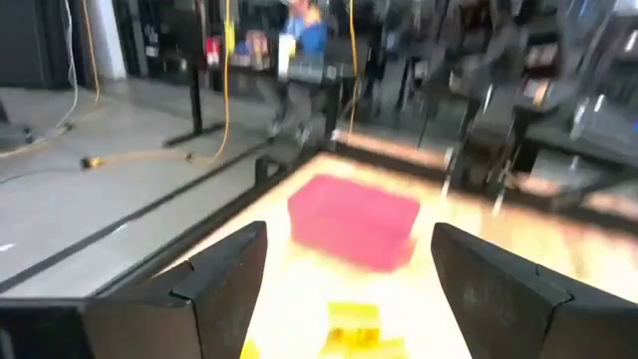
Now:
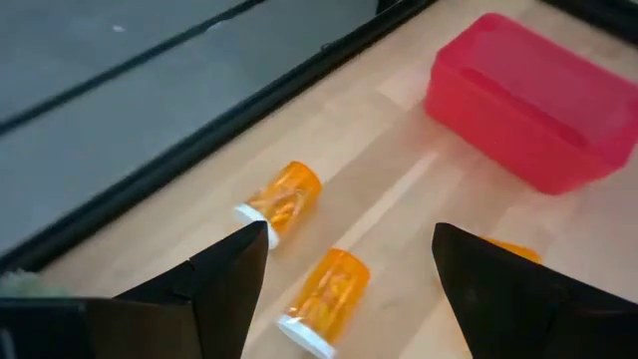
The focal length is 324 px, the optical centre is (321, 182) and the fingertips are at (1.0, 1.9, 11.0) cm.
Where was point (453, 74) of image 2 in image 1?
[305, 212]
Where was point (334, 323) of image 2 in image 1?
out of view
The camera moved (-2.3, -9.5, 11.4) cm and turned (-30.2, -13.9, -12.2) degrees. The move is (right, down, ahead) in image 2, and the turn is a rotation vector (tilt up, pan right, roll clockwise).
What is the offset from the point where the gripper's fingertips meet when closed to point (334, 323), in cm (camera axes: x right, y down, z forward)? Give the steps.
Match in image 1: out of view, so can't triangulate
Estimated depth: about 21.9 cm
Right of the camera = (x - centre x) * depth / focal length = (334 - 321) * 21.9 / 324 = 0.9 cm
Down from the camera = (y - centre y) * depth / focal length = (323 - 182) * 21.9 / 324 = 9.5 cm
From the fingertips = (right, down, depth) - fingertips = (0.9, 9.5, 21.9) - (1.0, 1.9, 11.0) = (-0.1, 7.6, 10.9) cm
Between the fingers? no
